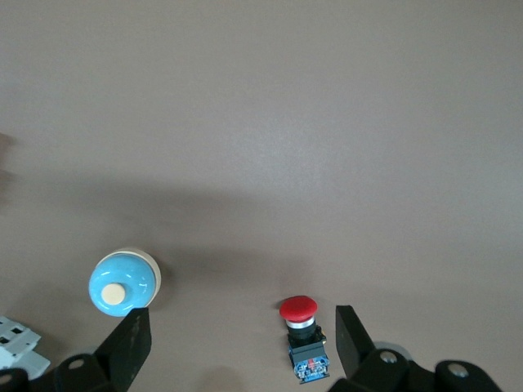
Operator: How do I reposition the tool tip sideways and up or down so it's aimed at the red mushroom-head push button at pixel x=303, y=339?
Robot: 5.3 centimetres to the right and 10.0 centimetres down
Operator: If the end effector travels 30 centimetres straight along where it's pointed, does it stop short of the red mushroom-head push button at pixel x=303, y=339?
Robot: no
